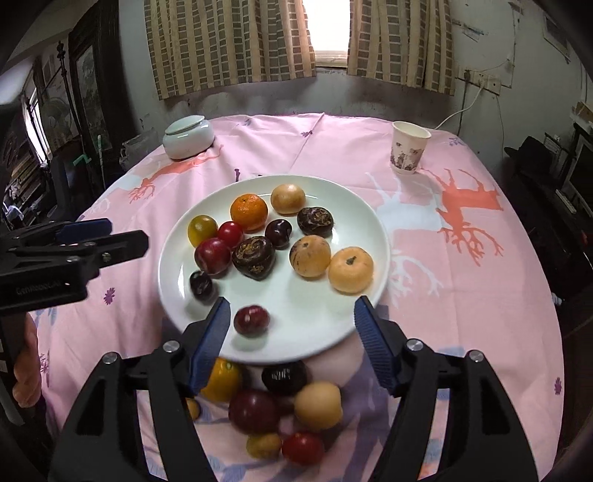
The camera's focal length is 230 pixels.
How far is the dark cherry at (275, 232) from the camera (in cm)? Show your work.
Real span ≈ 2.9 cm
Edges: (265, 230), (289, 235)
Span in the image = √((289 − 265)² + (235 − 230)²) = 25 px
Depth = focal length × real span ÷ span in the image = 230 × 2.9 ÷ 25 = 26.7 cm
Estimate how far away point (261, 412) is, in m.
0.127
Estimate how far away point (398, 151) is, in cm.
34.5
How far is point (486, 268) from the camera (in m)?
0.206
